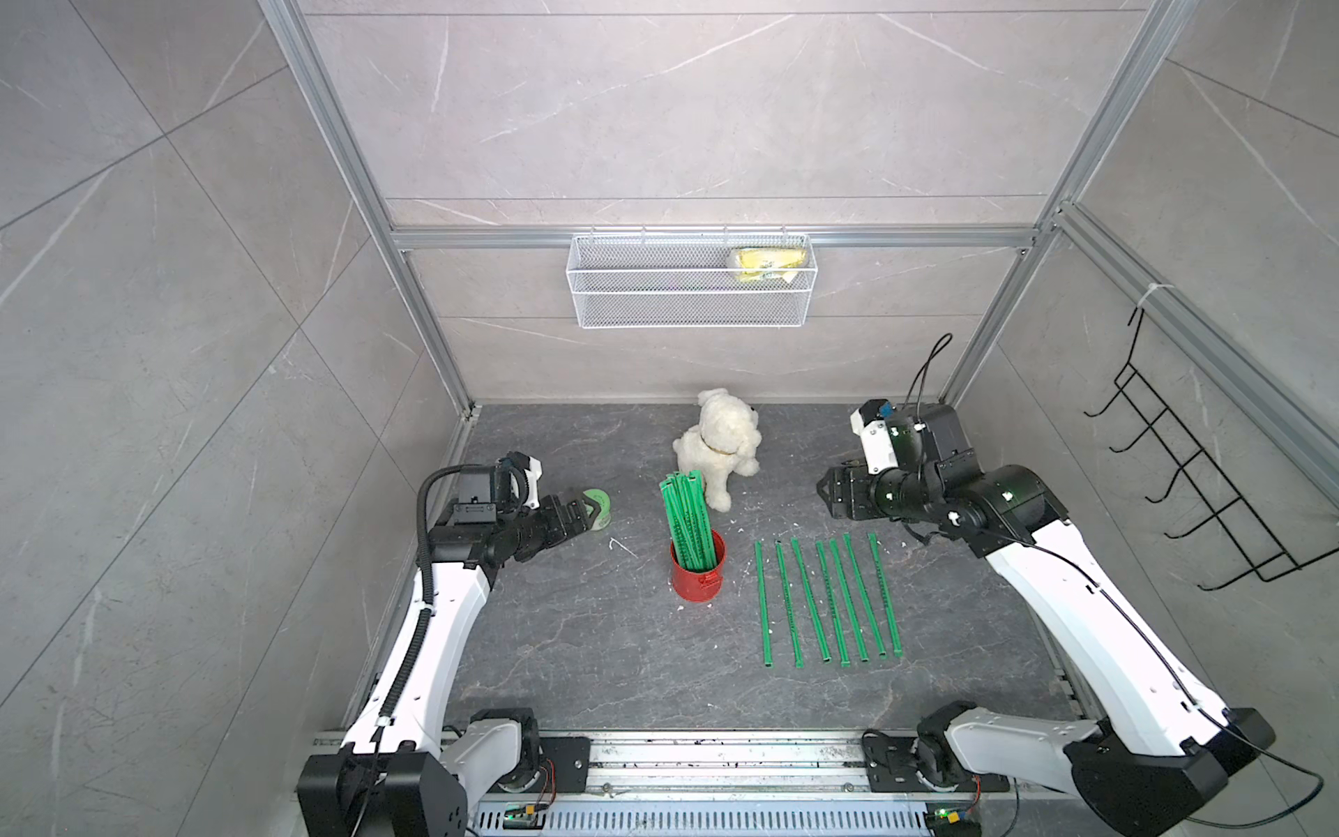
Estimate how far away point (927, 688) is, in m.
0.821
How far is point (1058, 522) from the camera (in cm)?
45.0
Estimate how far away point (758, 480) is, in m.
1.086
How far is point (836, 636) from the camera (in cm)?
87.2
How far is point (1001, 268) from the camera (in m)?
1.005
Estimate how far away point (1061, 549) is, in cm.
43.8
